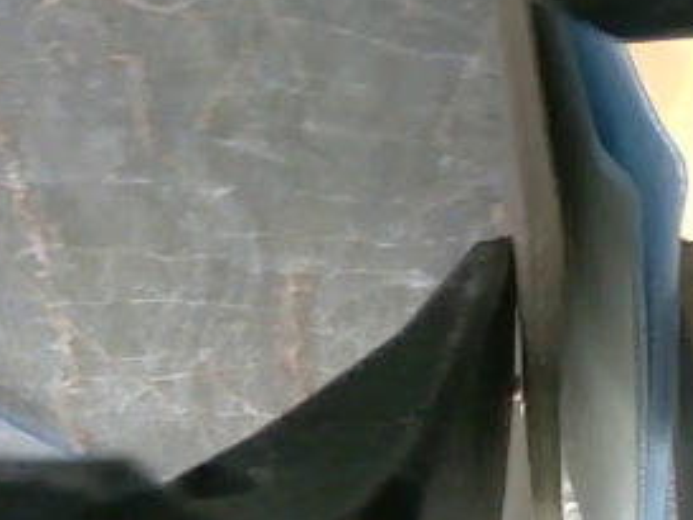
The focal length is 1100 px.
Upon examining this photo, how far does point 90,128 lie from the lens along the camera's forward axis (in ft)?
0.681

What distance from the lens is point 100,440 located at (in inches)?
10.88

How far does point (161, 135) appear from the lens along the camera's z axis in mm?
207

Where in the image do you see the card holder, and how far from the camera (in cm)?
(638, 239), 12.1 cm

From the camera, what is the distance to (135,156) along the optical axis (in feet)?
0.692

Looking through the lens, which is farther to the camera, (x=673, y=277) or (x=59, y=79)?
(x=59, y=79)

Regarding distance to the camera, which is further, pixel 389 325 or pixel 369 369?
pixel 389 325

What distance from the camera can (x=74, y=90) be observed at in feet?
0.662

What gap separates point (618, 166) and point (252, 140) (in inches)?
3.78

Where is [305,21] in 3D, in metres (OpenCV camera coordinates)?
(-0.006, -0.039, 0.184)

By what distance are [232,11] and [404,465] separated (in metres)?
0.121

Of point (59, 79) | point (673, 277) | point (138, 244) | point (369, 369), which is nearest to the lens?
point (369, 369)

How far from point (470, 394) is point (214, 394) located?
0.552 ft

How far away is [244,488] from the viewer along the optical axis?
0.245ft

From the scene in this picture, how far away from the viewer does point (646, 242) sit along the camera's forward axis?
0.121 meters

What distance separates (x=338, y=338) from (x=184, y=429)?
5.0 centimetres

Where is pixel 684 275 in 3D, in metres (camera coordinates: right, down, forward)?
(0.039, 0.002, 0.124)

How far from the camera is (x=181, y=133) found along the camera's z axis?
0.205 metres
